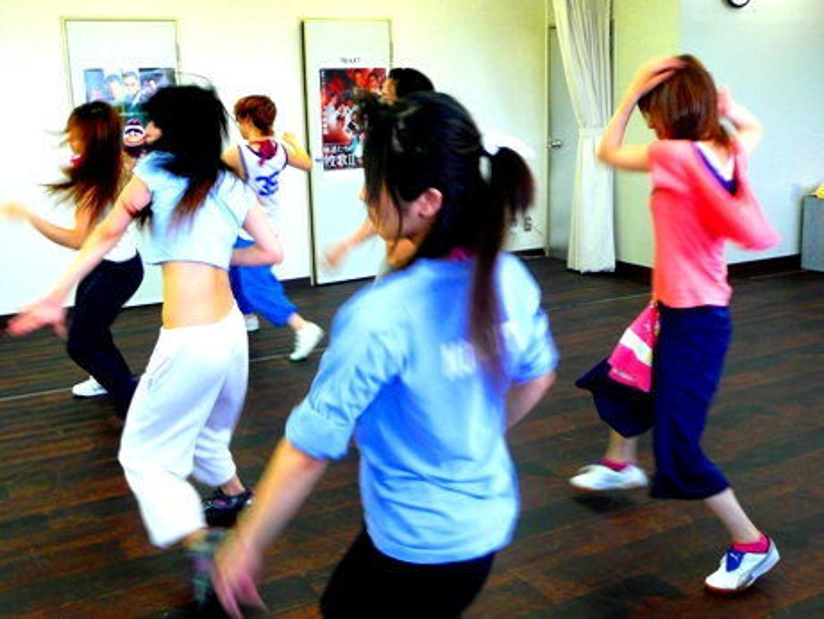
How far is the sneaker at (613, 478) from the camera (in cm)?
362.7
